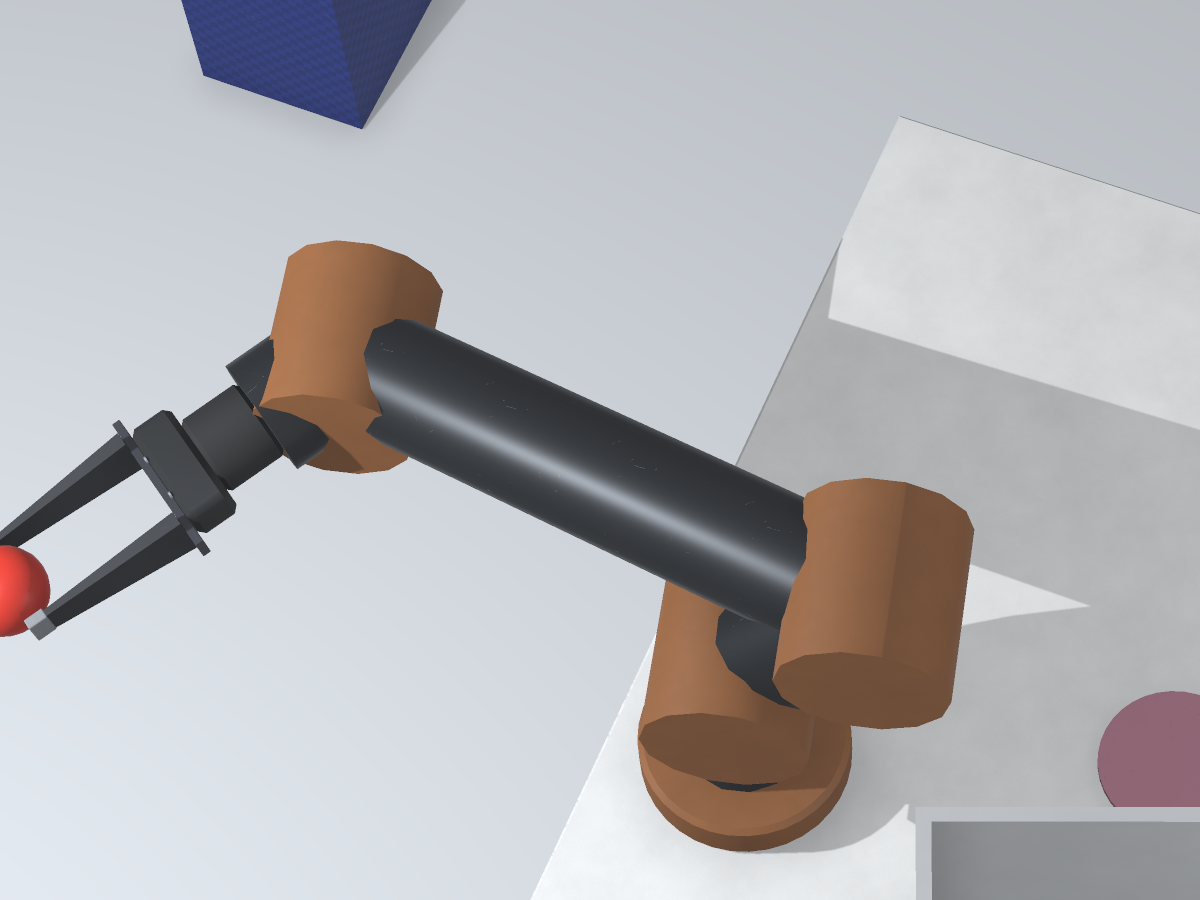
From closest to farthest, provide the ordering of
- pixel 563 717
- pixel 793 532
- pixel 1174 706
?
pixel 793 532, pixel 1174 706, pixel 563 717

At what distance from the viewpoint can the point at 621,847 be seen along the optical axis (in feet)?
8.680

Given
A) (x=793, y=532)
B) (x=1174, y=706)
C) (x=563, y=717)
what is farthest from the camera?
(x=563, y=717)

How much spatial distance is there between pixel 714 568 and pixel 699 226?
49.68 inches

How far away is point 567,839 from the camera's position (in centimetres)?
265.1

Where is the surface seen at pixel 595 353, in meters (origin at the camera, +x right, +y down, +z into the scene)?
(-0.004, -0.088, 3.623)

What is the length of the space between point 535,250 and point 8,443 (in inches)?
20.29

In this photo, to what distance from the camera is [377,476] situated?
3.581m

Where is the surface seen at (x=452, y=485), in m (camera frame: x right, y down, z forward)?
(-0.133, 0.032, 3.571)

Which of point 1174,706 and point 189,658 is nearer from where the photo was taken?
point 1174,706

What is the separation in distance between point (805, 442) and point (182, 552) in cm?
45.1

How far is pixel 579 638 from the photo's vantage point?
137.41 inches

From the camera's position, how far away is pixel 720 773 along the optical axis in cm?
255.2

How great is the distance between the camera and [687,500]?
246.1cm

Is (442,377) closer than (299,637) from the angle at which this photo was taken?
Yes

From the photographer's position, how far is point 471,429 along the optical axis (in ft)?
8.359

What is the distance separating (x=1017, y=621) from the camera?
2701 millimetres

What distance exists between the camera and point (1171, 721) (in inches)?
104.49

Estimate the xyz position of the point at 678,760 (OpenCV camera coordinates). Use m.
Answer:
(0.050, 0.199, 2.545)

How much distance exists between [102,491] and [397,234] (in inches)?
42.02

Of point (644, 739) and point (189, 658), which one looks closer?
point (644, 739)

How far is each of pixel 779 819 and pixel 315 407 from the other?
0.407 meters

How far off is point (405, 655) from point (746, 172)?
57.5 centimetres
